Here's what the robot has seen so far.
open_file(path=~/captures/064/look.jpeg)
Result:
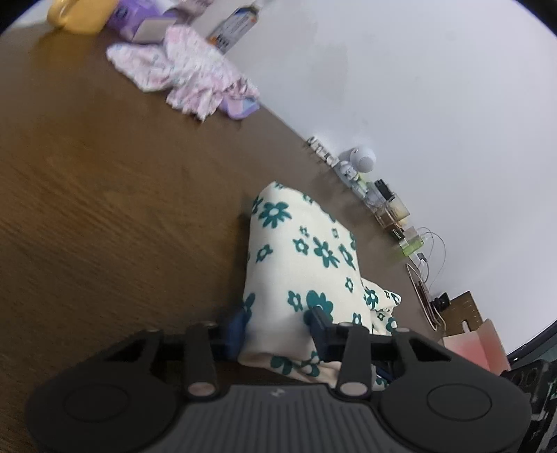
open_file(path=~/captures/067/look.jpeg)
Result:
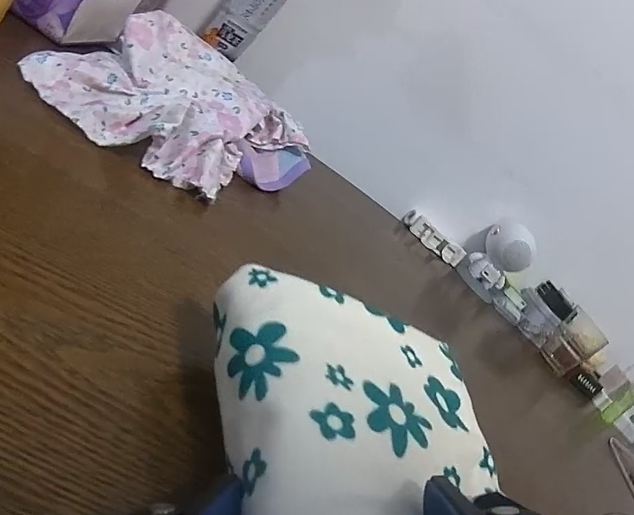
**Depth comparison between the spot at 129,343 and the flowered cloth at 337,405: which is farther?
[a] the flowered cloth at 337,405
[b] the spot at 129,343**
b

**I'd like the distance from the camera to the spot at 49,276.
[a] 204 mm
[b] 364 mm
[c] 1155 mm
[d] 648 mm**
a

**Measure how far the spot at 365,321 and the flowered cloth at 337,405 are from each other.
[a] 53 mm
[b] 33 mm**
a

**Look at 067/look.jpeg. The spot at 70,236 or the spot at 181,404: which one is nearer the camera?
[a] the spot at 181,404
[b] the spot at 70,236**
a

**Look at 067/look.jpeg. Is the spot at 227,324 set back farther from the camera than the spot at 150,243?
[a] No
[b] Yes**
a

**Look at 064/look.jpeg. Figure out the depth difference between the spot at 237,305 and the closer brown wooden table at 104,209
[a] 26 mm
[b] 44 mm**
b

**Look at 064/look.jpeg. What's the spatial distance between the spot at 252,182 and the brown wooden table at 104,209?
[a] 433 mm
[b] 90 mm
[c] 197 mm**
c

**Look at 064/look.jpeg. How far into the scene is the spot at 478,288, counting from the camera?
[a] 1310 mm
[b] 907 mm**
a

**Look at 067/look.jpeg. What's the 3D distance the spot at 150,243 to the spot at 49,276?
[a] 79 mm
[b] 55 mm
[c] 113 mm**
a

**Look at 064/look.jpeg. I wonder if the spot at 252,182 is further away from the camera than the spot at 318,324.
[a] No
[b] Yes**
b

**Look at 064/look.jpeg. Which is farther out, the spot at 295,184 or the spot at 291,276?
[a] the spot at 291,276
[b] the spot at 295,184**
b

